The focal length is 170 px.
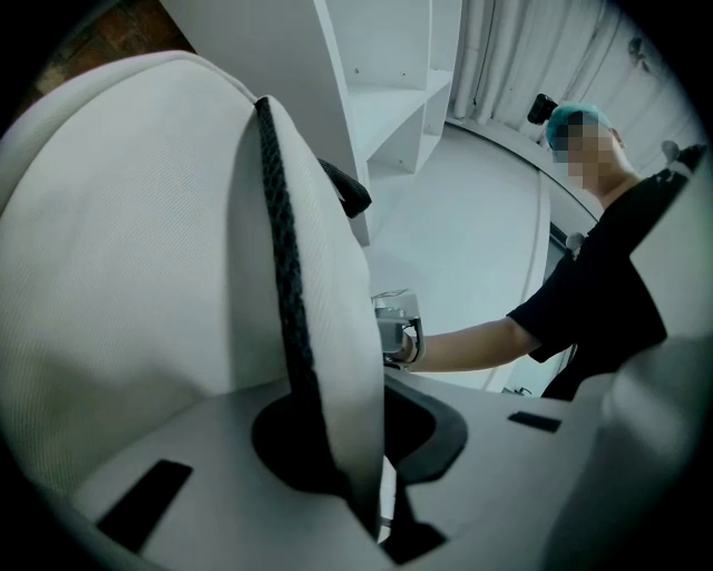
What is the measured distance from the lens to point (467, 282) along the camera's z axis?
2.403ft

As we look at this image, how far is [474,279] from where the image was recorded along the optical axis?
730 millimetres

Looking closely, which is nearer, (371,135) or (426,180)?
(371,135)

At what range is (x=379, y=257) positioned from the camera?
824mm

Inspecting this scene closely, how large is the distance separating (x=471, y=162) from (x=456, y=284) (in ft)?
3.04

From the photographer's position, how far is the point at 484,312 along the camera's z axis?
2.261 ft

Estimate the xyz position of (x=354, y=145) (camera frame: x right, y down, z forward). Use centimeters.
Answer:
(-0.2, -19.1, 19.4)

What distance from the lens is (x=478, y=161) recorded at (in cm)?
88.0

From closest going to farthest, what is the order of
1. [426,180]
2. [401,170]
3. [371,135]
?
1. [371,135]
2. [401,170]
3. [426,180]

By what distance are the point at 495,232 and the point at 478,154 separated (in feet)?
2.28

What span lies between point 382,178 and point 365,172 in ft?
1.09

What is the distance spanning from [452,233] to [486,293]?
0.35 metres

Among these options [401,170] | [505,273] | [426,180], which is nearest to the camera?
[401,170]

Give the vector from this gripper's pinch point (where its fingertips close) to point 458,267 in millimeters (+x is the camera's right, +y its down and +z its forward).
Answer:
(494, -138, 645)

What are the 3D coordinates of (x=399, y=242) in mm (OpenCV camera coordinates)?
(217, -212, 826)

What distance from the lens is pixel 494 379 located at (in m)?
0.54

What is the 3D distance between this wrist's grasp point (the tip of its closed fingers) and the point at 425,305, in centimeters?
70.5

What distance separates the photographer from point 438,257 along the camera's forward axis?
78.1 cm

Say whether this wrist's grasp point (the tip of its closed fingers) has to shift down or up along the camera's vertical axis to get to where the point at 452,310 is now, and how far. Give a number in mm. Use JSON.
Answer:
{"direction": "down", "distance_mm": 69}

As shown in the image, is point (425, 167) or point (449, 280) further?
point (425, 167)

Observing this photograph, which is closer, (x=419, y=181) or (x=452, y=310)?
(x=452, y=310)

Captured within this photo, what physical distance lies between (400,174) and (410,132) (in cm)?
15.7

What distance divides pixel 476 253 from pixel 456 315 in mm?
341

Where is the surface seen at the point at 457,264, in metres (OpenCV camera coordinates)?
(0.498, -0.096, 0.758)

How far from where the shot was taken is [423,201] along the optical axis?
86.0 cm

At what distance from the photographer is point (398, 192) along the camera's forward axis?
0.51m
